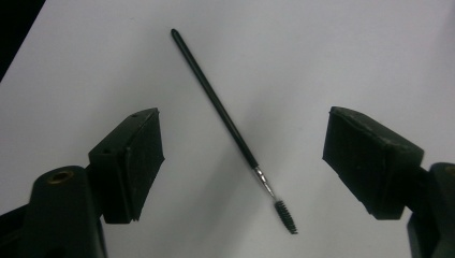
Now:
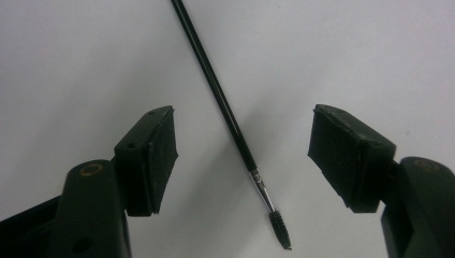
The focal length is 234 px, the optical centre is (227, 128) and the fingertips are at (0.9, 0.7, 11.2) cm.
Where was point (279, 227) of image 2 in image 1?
[284, 214]
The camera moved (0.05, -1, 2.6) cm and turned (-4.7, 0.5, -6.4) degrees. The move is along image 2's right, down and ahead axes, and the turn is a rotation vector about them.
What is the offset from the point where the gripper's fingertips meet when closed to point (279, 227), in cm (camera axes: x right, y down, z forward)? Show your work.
In image 1: (284, 214)
Lens distortion: small
With the camera's turn undone = (284, 214) rotated by (4.7, -0.5, 6.4) degrees = (272, 198)
Disparity in y = 198 - 227 = -29 px
Pixels from centre = 198 - 128 = 70 px
Depth = (focal length * move down - pixels from centre * move ahead) / disparity = (234 * (-1) - 70 * 2.6) / (-29) = (-234 - 182) / (-29) = -416 / (-29) = 14.3 cm
Right of the camera = (x - centre x) * depth / focal length = (279 - 227) * 14.3 / 234 = 3.2 cm
Down from the camera = (y - centre y) * depth / focal length = (227 - 128) * 14.3 / 234 = 6.0 cm
Offset = (right, down, depth) - fingertips = (3.2, 6.0, 14.3) - (0.9, 0.7, 11.2) = (2.3, 5.3, 3.1) cm
Would closing now pinch that exact spot? no
